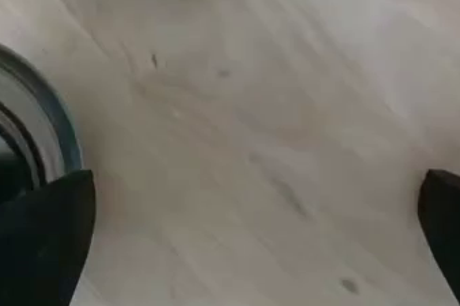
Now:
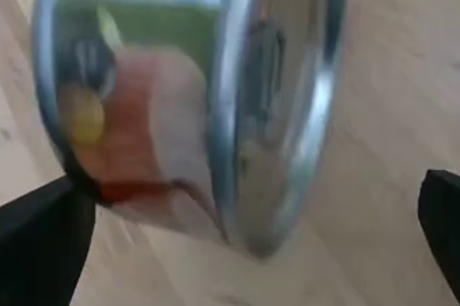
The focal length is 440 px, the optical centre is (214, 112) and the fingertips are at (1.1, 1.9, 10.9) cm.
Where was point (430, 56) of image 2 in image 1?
[230, 148]
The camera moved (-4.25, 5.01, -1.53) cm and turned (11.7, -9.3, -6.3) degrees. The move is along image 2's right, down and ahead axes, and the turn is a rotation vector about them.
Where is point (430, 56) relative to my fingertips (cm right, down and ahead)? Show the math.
Same point in image 1: (230, 148)
Lens distortion: small
With the camera's turn undone = (230, 148) rotated by (-11.7, 9.3, 6.3) degrees = (295, 249)
Parallax in y = 249 - 56 = 193 px
Pixels from centre = 249 - 112 = 137 px
Depth = (focal length * move down - pixels from centre * move ahead) / parallax = (440 * 5.01 - 137 * (-1.53)) / 193 = (2204.4 - (-209.61)) / 193 = 2414.01 / 193 = 12.5 cm
Right of the camera = (x - centre x) * depth / focal length = (430 - 214) * 12.5 / 440 = 6.1 cm
Down from the camera = (y - centre y) * depth / focal length = (56 - 112) * 12.5 / 440 = -1.6 cm
From the fingertips = (right, down, depth) - fingertips = (6.1, -1.6, 12.5) - (1.1, 1.9, 10.9) = (5.0, -3.5, 1.6) cm
Would closing now pinch that exact spot? no
